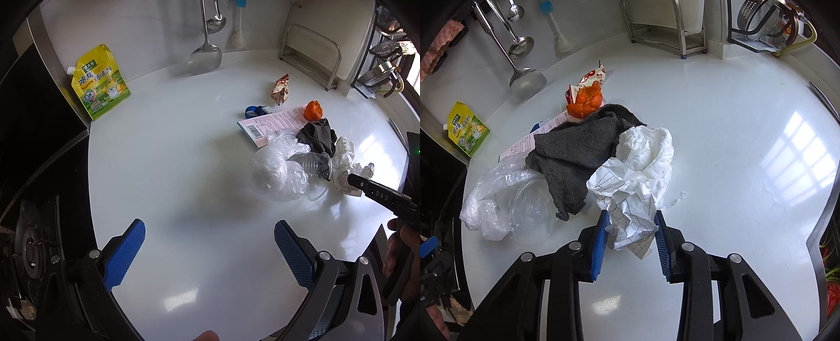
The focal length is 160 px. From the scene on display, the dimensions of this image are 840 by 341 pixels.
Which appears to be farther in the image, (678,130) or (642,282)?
(678,130)

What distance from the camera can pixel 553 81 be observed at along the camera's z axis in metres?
0.354

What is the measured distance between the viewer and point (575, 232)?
159mm

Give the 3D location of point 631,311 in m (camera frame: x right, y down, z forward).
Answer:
(0.001, 0.123, 0.112)

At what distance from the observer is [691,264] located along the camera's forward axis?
0.063 metres

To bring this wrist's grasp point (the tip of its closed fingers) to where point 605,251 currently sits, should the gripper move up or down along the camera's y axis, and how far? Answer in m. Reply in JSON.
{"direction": "down", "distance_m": 0.033}

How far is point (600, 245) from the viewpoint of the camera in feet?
0.280

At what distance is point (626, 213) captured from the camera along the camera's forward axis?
0.112 metres

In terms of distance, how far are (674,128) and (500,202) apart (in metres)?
0.219

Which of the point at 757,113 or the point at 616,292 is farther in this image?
the point at 757,113

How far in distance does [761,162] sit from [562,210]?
0.223m

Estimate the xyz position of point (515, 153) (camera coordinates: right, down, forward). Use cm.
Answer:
(-16.5, -3.7, 18.5)

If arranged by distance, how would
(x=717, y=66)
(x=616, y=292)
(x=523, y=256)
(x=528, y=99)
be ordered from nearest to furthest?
1. (x=523, y=256)
2. (x=616, y=292)
3. (x=717, y=66)
4. (x=528, y=99)

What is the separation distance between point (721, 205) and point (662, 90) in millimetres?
188

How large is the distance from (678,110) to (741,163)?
0.107m

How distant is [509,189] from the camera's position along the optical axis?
13.6 centimetres

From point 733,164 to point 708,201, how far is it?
0.054 m

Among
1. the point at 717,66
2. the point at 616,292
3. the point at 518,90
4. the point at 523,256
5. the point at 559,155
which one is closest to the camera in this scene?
the point at 523,256

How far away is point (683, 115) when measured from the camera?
0.627ft

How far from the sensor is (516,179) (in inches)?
5.44

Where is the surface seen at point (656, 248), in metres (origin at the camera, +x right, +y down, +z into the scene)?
(0.023, 0.063, 0.135)

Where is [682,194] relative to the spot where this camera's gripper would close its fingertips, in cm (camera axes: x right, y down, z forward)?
(4.9, -2.1, 2.1)

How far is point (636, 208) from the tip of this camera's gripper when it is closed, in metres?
0.023

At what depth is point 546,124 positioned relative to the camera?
0.664 ft

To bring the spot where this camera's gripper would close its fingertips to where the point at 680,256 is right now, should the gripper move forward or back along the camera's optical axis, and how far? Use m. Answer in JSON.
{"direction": "back", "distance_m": 0.057}

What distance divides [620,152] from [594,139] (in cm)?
3.8

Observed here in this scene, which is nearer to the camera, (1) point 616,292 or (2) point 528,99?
(1) point 616,292
